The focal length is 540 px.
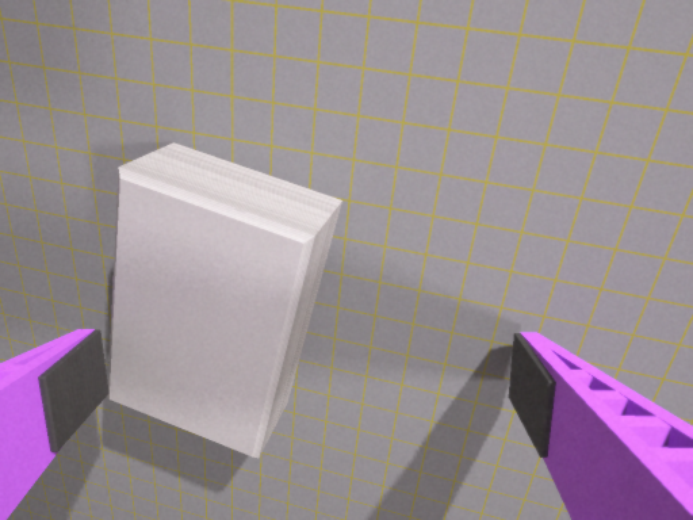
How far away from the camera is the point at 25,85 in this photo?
0.112 m

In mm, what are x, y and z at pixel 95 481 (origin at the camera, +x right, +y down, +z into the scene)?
(-78, 69, 166)

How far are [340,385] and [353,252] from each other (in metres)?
0.035

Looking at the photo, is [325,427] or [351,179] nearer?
[351,179]

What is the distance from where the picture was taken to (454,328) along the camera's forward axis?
0.112 metres

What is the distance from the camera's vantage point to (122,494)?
166 mm

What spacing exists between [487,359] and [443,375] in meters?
0.011

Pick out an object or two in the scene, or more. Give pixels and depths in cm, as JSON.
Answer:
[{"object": "block", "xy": [213, 291], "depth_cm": 9.7}]

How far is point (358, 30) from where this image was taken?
9.2cm

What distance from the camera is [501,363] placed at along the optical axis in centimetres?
11.3

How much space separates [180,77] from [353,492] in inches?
4.25

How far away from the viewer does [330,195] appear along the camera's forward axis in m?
0.106

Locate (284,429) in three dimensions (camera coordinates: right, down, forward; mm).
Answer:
(-16, 43, 137)

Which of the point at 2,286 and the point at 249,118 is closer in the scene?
the point at 249,118

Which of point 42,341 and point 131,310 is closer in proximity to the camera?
point 131,310

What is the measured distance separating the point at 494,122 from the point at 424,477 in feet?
0.285

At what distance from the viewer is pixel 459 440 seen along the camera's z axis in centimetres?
12.4

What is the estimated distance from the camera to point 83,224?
124mm
